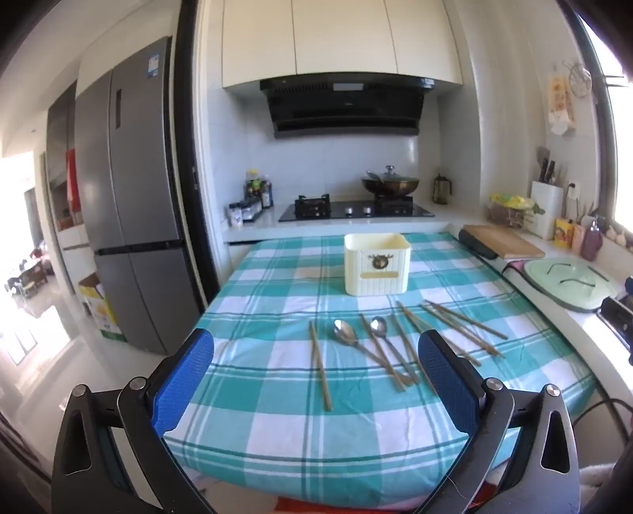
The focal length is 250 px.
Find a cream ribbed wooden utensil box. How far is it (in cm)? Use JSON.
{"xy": [376, 259], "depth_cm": 56.3}
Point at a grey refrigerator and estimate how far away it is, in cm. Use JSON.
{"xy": [130, 213], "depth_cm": 97.1}
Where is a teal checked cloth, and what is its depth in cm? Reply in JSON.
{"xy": [256, 425], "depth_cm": 29.1}
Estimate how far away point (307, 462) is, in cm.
23.5
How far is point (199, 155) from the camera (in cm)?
85.2
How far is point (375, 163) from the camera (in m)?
1.438
